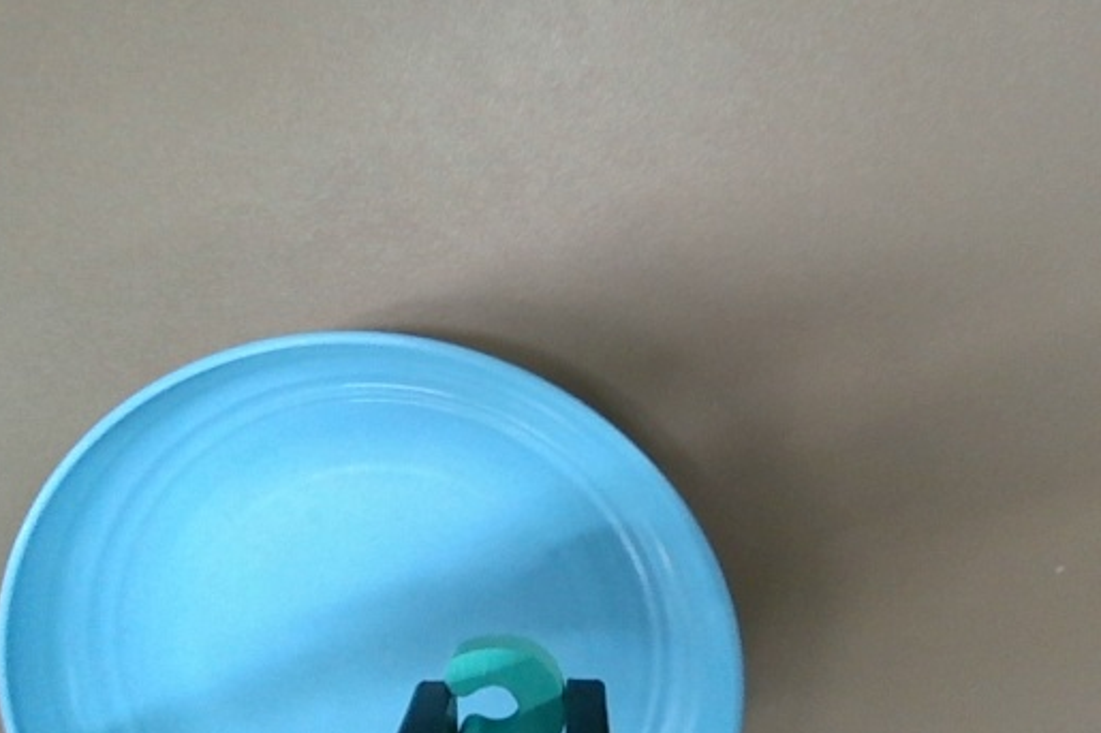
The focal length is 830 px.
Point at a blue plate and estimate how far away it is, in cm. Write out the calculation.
Position in the image: (270, 546)
Edges: (1, 607), (713, 558)
Span in the image = sqrt((713 - 1)**2 + (607 - 558)**2) = 714 px
Real span ~ 18.4 cm
Distance from the camera = focal length * real span / span in the image = 830 * 18.4 / 714 = 21.4 cm
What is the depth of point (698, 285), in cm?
22.1
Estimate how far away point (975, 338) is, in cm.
22.4
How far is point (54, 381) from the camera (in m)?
0.227
